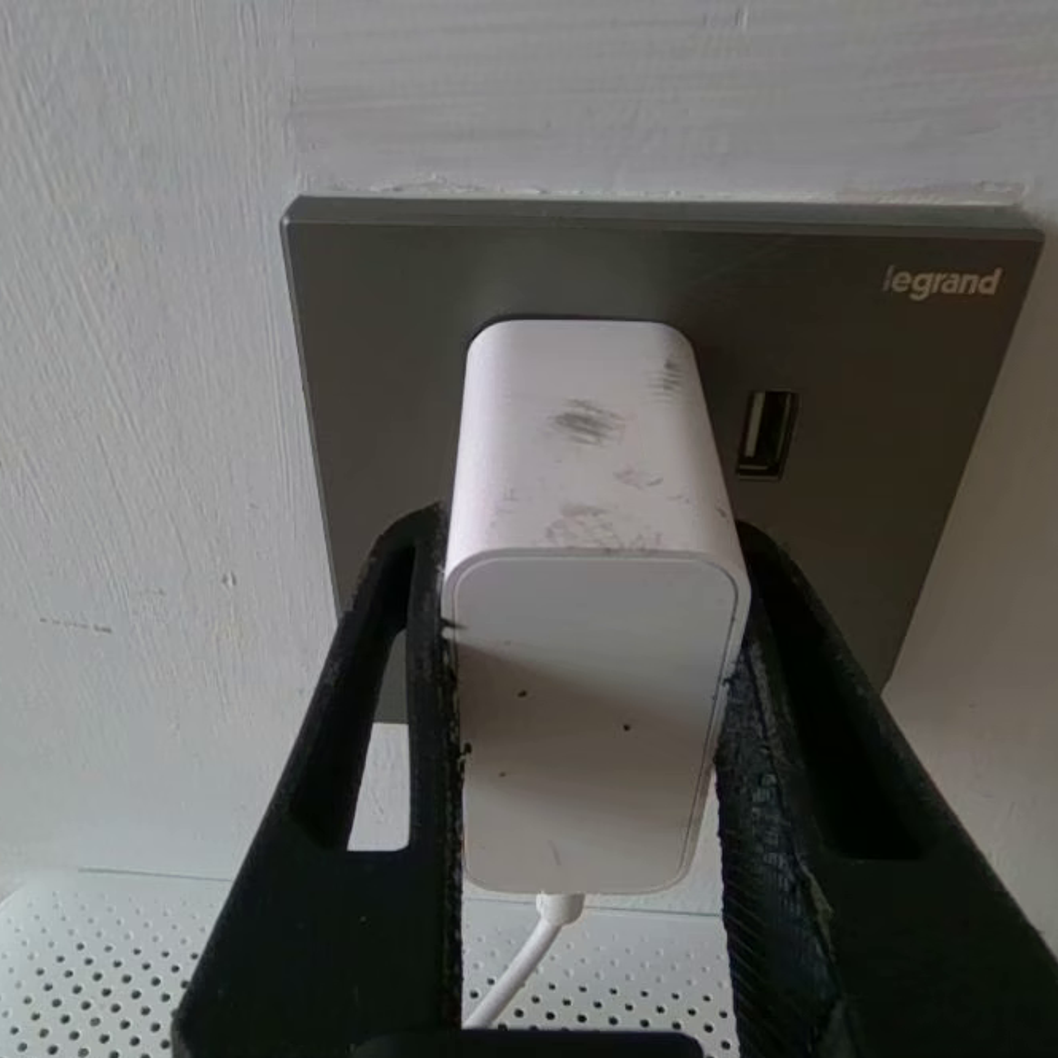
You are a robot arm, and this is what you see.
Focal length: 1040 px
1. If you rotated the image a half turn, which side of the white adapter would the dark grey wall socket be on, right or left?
left
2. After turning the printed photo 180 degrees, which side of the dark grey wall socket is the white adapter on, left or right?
right
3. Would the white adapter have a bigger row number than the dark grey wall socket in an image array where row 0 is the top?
yes
